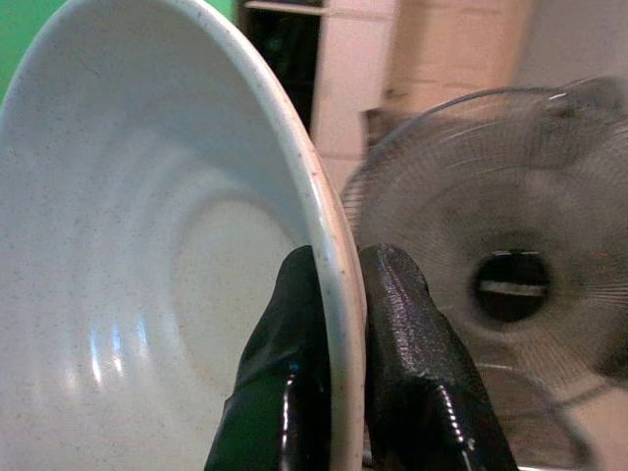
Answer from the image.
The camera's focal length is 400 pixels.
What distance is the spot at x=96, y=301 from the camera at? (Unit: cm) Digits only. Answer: 15.5
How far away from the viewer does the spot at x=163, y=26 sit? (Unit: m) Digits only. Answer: 0.093
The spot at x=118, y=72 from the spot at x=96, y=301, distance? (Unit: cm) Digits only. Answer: 8.8
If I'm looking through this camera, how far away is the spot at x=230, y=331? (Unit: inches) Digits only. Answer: 5.3
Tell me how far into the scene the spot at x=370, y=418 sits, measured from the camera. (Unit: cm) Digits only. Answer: 6.1
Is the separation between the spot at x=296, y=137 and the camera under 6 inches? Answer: Yes.
